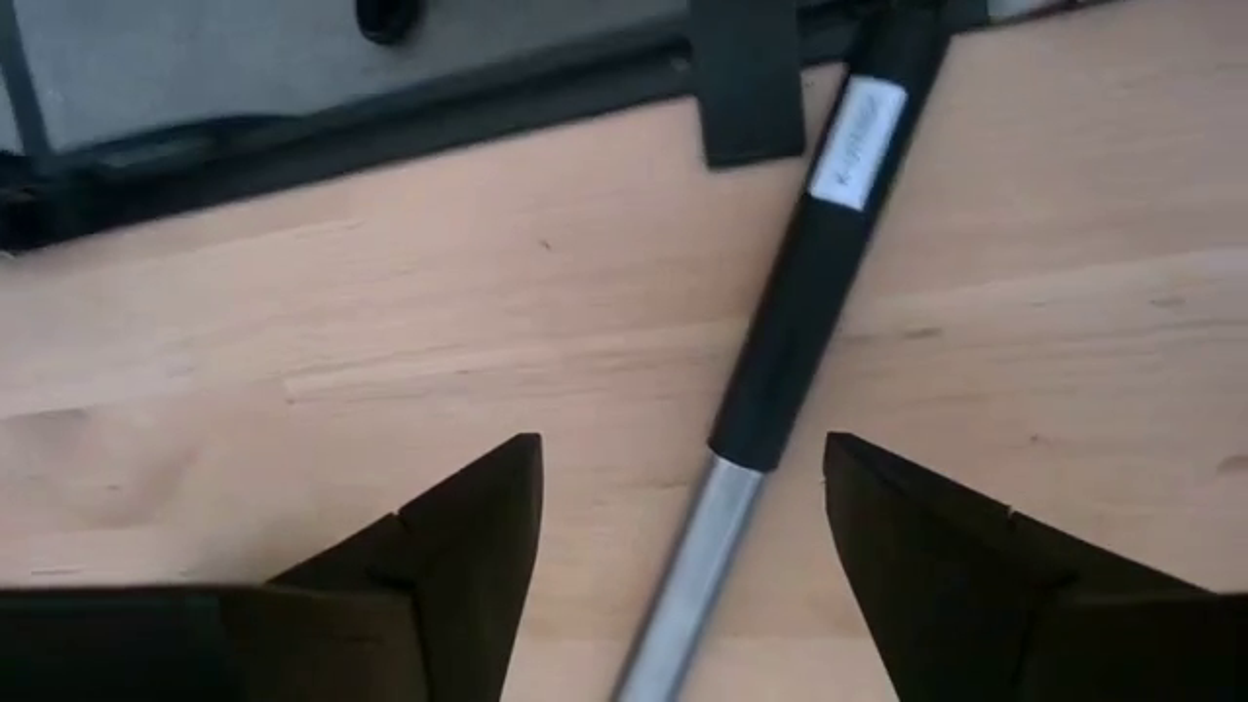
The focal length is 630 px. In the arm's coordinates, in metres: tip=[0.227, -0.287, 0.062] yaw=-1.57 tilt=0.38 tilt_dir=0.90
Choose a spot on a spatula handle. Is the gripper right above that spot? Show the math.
Spatula handle: pixel (790, 332)
Spot straight below the gripper: (733, 408)
Offset right in the image ≈ 0.013 m
Offset up in the image ≈ 0.020 m
Image right, in the arm's axes = (cos(yaw), sin(yaw)) = (cos(-1.57), sin(-1.57)) = (0.001, -1.000)
Image up, in the arm's axes = (-sin(yaw), cos(yaw)) = (1.000, 0.001)
Move = offset right × image right + offset up × image up = 0.013 × (0.001, -1.000) + 0.020 × (1.000, 0.001) = (0.020, -0.013) m
Target = tip + move = (0.227, -0.287) + (0.020, -0.013) = (0.247, -0.300) m
Length of the move = √(0.020² + (-0.013)²) = 0.024 m
Lined up (within 0.02 m)? 0.024 ≥ 0.02, so no
